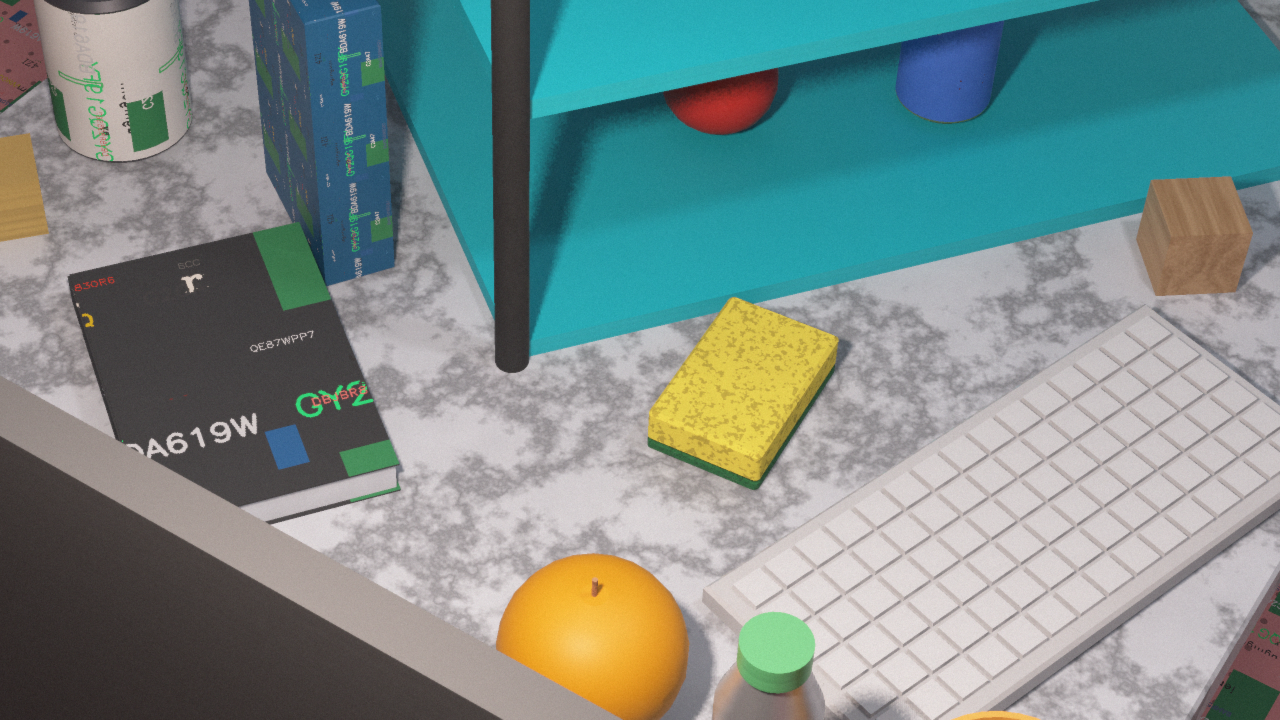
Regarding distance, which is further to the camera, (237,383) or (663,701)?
(237,383)

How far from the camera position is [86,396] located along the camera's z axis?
121.3 centimetres

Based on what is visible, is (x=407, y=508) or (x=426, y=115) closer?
(x=407, y=508)

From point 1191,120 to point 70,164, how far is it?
24.32 inches

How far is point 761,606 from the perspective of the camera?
3.675 ft

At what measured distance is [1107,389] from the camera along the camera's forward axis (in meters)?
1.219

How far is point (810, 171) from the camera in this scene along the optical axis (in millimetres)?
1329

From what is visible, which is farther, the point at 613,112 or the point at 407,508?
the point at 613,112

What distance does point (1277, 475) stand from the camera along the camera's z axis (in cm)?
118.6

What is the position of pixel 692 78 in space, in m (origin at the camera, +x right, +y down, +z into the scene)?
(0.024, -0.131, 1.146)

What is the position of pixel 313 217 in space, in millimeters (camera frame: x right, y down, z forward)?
(-166, -73, 1250)

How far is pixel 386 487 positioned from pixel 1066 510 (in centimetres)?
32.4

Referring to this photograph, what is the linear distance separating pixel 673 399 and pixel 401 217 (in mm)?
209

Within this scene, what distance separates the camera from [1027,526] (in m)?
1.156

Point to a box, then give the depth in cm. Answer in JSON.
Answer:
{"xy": [327, 127], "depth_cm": 119.6}

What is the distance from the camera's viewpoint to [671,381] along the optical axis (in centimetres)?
120.0

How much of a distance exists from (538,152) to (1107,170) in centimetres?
31.0

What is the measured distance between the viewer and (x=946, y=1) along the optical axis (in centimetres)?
118.1

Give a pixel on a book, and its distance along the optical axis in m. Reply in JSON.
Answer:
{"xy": [237, 374], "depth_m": 1.200}
